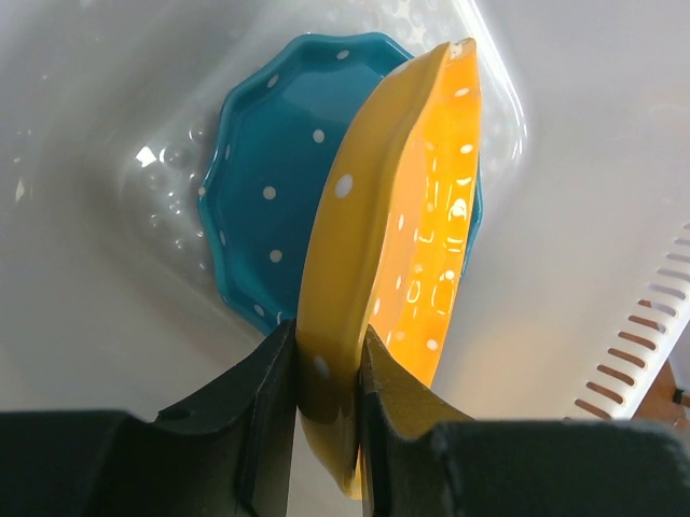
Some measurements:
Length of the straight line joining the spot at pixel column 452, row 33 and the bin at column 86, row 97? 23.5 centimetres
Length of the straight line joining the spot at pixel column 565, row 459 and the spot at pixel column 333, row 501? 20.6 centimetres
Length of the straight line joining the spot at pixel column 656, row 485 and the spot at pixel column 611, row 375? 22.9 centimetres
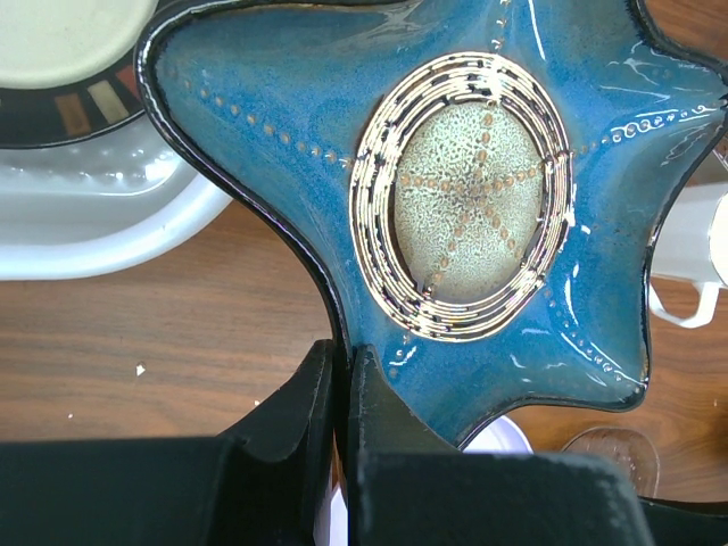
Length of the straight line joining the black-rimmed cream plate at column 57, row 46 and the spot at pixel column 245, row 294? 18.4 centimetres
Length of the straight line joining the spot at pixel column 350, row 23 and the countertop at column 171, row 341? 26.4 centimetres
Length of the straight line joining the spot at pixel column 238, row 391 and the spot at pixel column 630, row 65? 31.5 centimetres
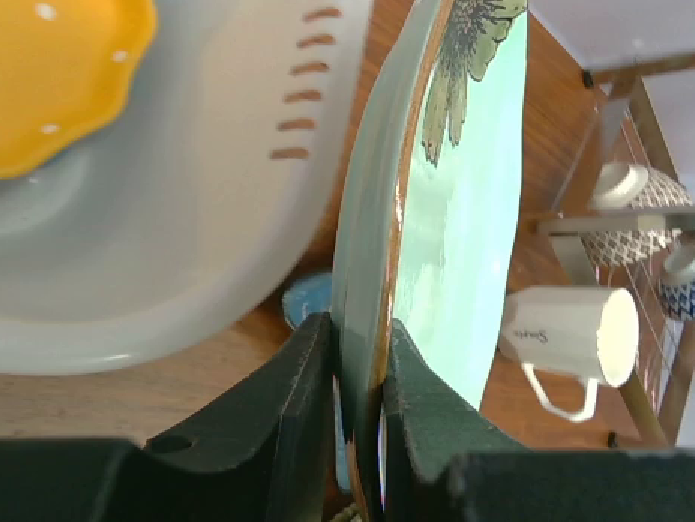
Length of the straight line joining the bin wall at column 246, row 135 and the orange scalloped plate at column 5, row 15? 11.8 centimetres
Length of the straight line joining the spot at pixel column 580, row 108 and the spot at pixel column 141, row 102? 54.8 centimetres
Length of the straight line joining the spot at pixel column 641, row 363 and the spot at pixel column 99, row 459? 77.2 centimetres
